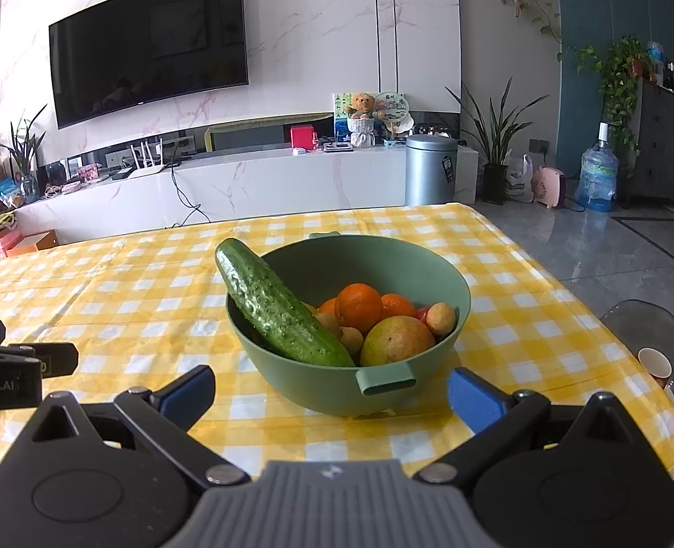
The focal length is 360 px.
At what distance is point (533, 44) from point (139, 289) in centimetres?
249.8

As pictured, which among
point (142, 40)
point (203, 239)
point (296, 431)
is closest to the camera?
point (296, 431)

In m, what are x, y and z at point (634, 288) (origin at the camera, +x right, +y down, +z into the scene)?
(1.232, 0.050, 1.130)

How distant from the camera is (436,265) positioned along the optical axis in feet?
1.083

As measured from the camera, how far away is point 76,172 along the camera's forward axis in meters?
1.851

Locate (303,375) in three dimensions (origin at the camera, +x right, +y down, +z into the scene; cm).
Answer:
(-2.1, 6.4, 22.1)

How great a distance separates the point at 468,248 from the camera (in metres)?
0.526

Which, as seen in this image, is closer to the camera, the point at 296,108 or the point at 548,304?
the point at 548,304

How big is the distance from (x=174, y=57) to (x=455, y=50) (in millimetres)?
1577

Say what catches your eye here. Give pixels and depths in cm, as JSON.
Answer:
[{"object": "bowl", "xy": [440, 267], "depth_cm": 32.6}, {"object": "oranges", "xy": [360, 306], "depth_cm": 30.2}]

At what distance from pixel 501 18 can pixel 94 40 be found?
7.903ft

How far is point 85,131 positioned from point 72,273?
1836 millimetres

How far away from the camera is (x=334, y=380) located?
0.218m

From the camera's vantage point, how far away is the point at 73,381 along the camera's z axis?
11.74 inches

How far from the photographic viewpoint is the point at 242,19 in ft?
4.904

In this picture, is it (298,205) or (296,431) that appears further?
(298,205)

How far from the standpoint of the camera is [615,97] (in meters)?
1.740

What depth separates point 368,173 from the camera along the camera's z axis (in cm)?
182.3
